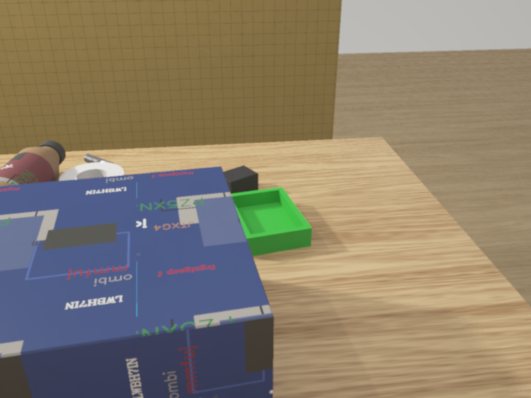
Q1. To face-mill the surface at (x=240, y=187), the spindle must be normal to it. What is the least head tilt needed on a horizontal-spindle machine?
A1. 0 deg

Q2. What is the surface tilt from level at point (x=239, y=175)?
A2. 2 deg

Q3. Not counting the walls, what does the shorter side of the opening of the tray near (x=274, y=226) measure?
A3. 5.0 centimeters

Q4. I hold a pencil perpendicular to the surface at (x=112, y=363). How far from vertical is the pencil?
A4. 90 deg

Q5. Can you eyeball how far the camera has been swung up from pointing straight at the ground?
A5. 62 deg

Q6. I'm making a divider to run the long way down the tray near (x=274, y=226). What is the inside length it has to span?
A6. 7.3 centimeters

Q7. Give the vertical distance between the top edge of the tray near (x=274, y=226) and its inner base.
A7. 1.4 centimeters

